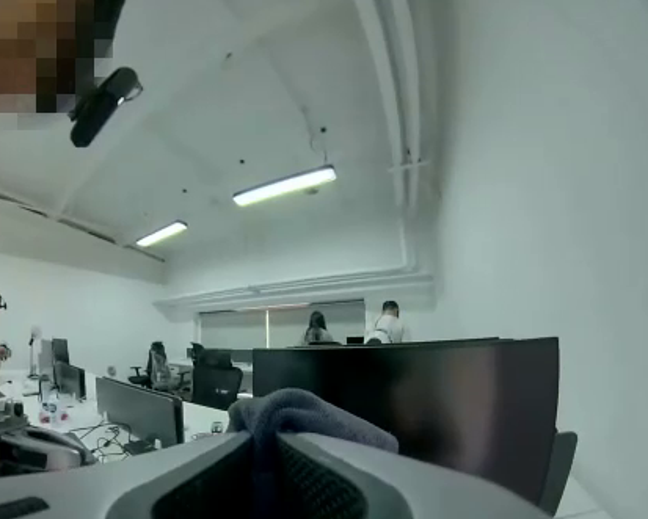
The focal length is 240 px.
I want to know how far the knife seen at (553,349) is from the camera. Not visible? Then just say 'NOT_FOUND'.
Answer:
NOT_FOUND
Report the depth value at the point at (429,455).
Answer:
33 cm
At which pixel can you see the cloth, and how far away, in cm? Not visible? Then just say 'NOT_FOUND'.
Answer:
(264,499), 7 cm
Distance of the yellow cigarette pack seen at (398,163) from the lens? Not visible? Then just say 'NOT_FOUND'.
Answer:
NOT_FOUND
